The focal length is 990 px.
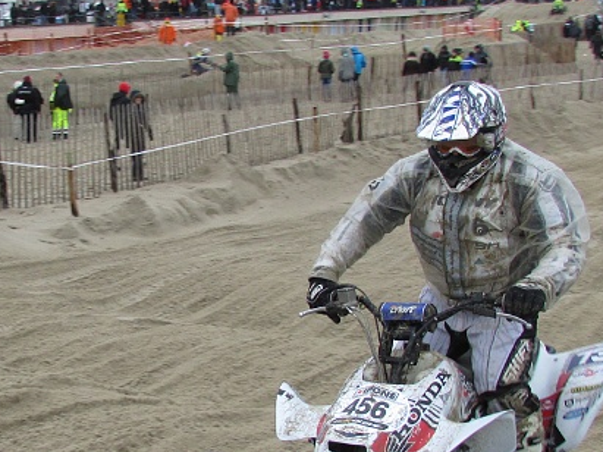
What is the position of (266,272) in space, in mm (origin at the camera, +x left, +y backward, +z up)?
(378, -10395, -485)

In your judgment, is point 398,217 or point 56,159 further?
point 56,159

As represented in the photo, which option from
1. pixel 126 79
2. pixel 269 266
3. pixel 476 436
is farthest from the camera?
pixel 126 79

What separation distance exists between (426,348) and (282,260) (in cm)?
682

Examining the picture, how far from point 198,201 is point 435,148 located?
992cm

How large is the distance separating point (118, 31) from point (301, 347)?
27101 millimetres

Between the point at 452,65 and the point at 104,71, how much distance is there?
9.70 meters

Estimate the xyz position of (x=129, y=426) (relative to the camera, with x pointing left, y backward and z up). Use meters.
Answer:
(1.07, -6.08, -1.25)

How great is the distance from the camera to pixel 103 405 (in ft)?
21.1

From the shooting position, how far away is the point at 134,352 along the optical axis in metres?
7.66

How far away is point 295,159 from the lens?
56.2 feet

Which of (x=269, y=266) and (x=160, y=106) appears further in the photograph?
(x=160, y=106)

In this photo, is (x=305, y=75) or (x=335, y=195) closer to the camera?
(x=335, y=195)

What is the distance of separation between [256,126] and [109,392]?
416 inches

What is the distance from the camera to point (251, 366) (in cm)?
760

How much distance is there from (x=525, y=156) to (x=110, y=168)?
1016 centimetres

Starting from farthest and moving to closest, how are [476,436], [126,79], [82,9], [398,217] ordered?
[82,9] → [126,79] → [398,217] → [476,436]

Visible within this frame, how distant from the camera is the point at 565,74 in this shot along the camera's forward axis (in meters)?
24.8

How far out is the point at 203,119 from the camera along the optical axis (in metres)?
16.5

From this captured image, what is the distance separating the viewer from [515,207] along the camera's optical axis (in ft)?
15.0

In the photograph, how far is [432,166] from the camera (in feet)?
15.4

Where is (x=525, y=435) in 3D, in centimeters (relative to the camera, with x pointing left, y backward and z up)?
(-91, -422, -86)

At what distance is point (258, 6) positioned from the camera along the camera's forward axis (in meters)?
48.4
